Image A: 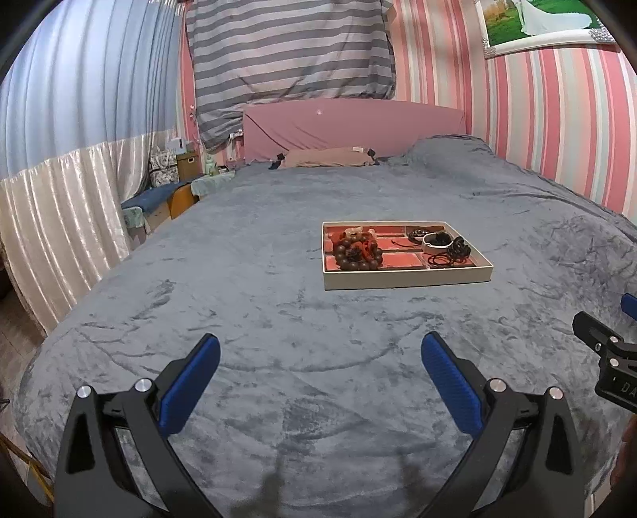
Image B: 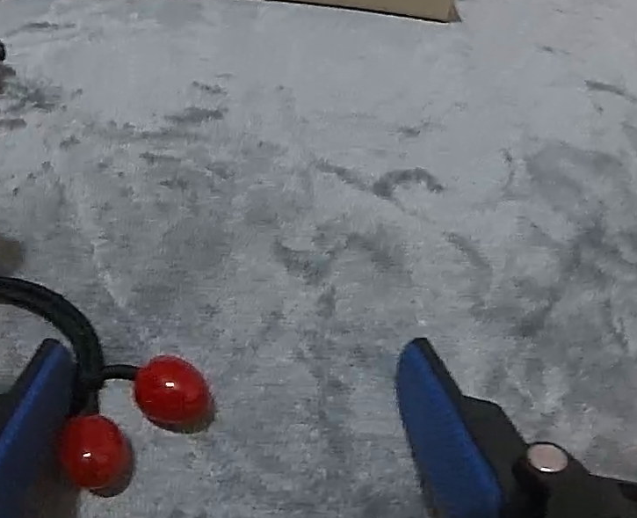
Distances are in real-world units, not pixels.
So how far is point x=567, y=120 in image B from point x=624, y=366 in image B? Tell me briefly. roughly 0.10 m
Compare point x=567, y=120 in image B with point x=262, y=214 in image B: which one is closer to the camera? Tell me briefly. It looks like point x=262, y=214 in image B is nearer.
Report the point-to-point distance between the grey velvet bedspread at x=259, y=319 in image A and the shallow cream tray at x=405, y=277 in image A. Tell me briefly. Estimated: 0.25 m.
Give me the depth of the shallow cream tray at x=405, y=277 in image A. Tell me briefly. Depth: 0.40 m.
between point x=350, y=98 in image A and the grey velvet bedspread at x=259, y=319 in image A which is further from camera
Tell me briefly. Point x=350, y=98 in image A is further.
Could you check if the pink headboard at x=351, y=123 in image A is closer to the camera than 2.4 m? yes
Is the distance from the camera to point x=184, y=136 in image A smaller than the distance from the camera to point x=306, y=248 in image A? no
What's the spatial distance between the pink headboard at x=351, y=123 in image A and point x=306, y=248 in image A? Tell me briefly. Roughly 1.69 m in a straight line.
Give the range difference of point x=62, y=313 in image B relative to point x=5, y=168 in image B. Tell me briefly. -0.02 m, approximately.
